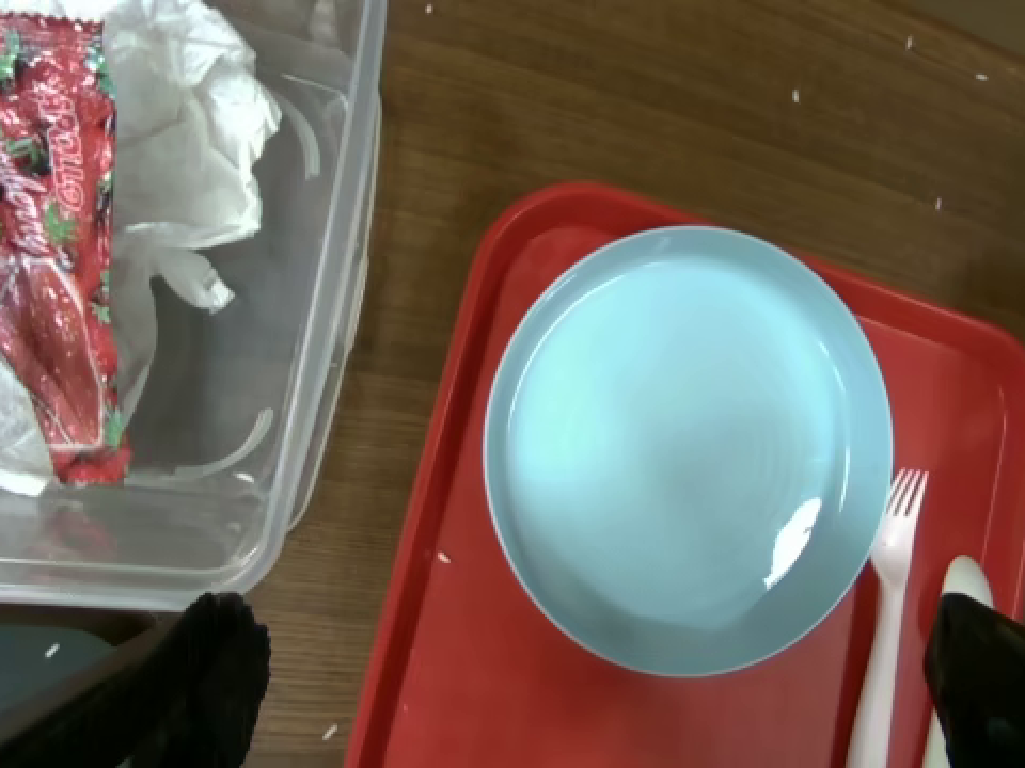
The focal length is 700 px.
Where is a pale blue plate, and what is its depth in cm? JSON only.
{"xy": [688, 451], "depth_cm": 30.3}
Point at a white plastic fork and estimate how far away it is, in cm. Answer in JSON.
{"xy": [891, 553], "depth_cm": 32.7}
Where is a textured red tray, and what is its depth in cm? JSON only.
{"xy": [490, 694], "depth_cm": 27.6}
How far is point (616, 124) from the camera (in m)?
0.307
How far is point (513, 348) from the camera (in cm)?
27.0
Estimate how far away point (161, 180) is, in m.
0.225
